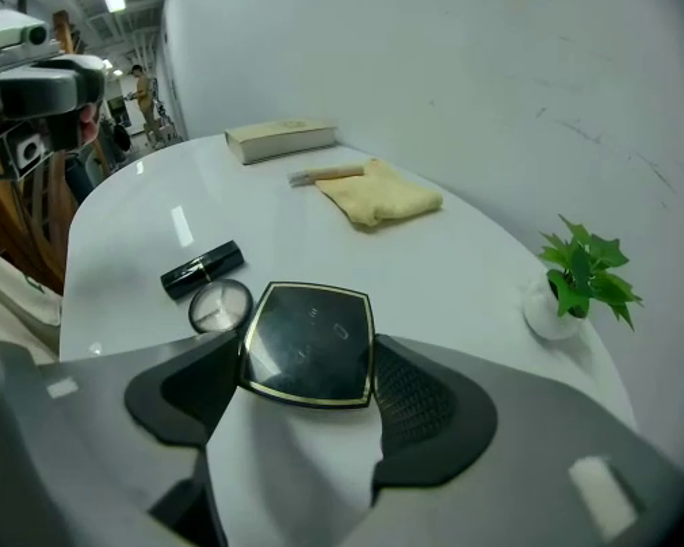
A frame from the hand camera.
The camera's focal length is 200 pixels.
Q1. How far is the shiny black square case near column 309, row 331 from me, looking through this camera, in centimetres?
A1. around 9.9 cm

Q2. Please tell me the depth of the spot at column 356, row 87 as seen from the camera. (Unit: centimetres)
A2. around 30.8 cm

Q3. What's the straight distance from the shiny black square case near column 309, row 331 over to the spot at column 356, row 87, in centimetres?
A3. around 44.9 cm

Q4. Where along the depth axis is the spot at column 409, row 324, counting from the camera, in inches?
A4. around 6.5 in

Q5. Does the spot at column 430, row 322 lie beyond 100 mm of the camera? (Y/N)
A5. Y

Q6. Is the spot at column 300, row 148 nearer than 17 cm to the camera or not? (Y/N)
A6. N

